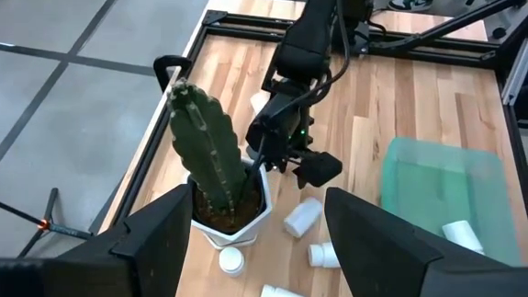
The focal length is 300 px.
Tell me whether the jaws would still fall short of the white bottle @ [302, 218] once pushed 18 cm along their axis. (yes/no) yes
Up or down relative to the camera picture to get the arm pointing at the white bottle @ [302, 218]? down
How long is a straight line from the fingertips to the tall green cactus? 19.7 cm
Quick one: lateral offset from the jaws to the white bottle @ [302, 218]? 10.6 cm right
